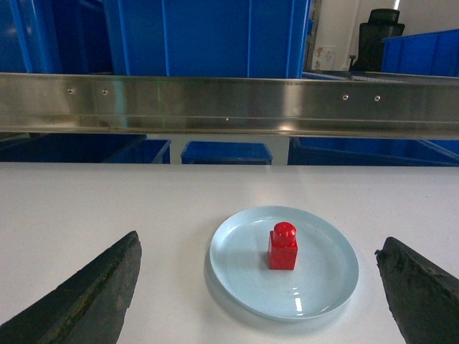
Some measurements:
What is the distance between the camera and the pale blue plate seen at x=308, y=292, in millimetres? Maybe 323 mm.
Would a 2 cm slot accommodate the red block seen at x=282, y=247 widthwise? No.
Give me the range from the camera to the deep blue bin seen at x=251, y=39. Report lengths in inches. It's about 17.7 in away.
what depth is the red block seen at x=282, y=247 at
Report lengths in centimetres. Around 33.4 cm.
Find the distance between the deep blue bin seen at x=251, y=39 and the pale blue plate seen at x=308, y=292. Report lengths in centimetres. Approximately 37.6 cm.
